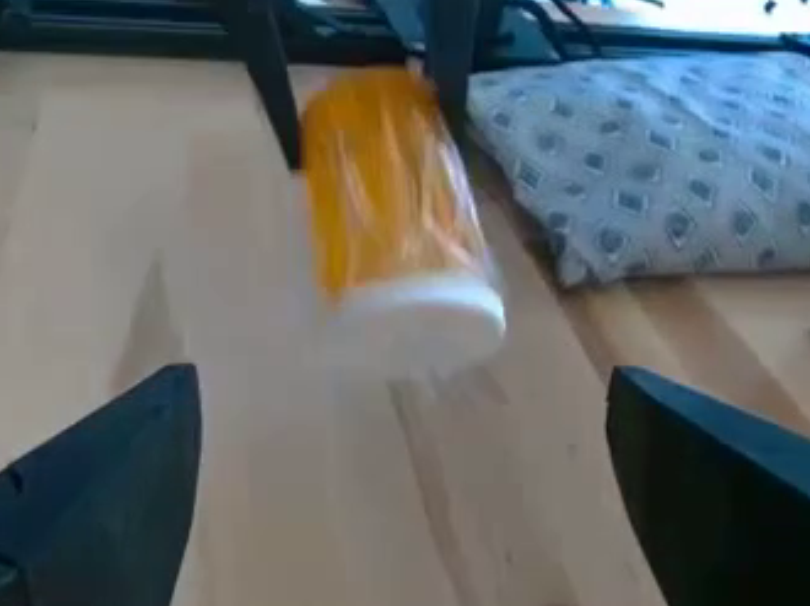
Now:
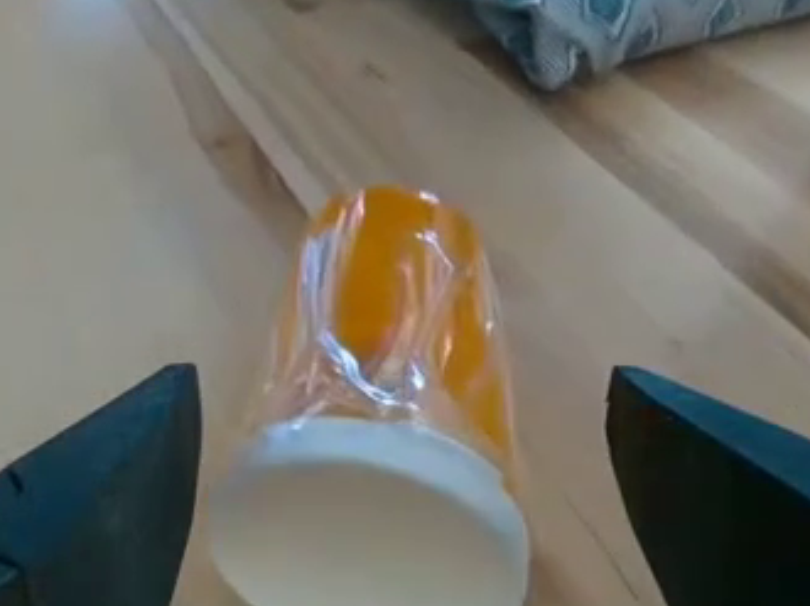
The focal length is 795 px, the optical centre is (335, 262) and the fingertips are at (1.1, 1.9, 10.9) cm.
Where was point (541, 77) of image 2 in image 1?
[562, 278]
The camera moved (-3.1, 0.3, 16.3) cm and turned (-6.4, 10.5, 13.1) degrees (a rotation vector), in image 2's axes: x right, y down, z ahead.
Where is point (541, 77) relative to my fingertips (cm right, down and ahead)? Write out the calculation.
Same point in image 1: (562, 278)
Lens distortion: small
Corrected for the turn = (562, 278) rotated by (6.4, -10.5, -13.1) degrees = (401, 156)
Shift in x = 401 - 541 = -140 px
Pixels from centre = 401 - 335 = 66 px
Depth = (focal length * move right - pixels from centre * move ahead) / shift = (795 * (-3.1) - 66 * 16.3) / (-140) = (-2464.5 - 1075.8) / (-140) = -3540.3 / (-140) = 25.3 cm
Right of the camera = (x - centre x) * depth / focal length = (541 - 335) * 25.3 / 795 = 6.6 cm
Down from the camera = (y - centre y) * depth / focal length = (77 - 262) * 25.3 / 795 = -5.9 cm
From the fingertips = (right, down, depth) - fingertips = (6.6, -5.9, 25.3) - (1.1, 1.9, 10.9) = (5.5, -7.8, 14.4) cm
Between the fingers? no
